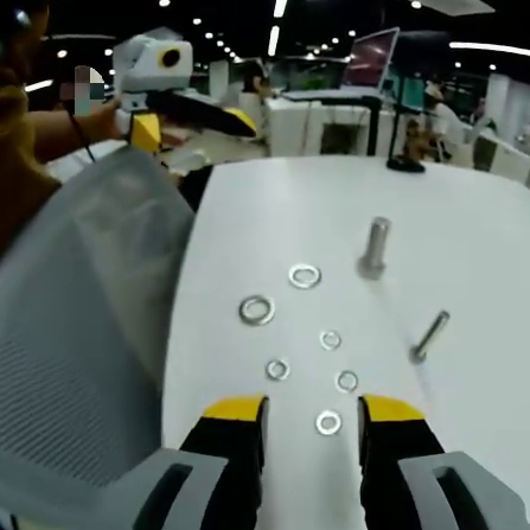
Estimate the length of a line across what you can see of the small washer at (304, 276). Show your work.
True size ≈ 3.5 cm
Opposite edges: (288, 276), (320, 276)
Size in pixels = 320 − 288 = 32 px
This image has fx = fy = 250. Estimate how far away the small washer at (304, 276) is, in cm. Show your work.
Depth = focal length × true size / size in pixels = 250 × 3.5 / 32 = 27.3 cm
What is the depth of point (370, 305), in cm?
24.7
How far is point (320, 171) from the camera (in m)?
0.505
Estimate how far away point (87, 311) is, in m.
0.151
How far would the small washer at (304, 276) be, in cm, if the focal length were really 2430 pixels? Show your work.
Depth = focal length × true size / size in pixels = 2430 × 3.5 / 32 = 265.8 cm
